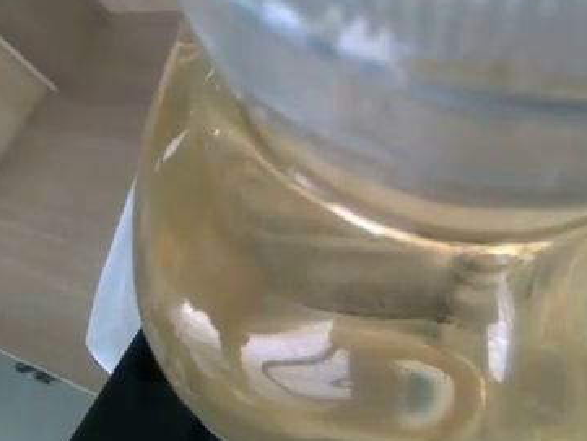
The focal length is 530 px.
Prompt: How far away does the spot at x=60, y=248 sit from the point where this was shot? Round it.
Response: roughly 24 in

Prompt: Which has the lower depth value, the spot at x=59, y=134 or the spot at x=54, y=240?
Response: the spot at x=54, y=240

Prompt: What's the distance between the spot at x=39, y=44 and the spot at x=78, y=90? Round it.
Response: roughly 3 in

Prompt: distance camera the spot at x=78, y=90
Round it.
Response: roughly 30 in

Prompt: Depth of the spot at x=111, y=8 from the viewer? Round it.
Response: roughly 30 in

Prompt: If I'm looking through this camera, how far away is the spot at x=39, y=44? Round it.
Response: roughly 28 in

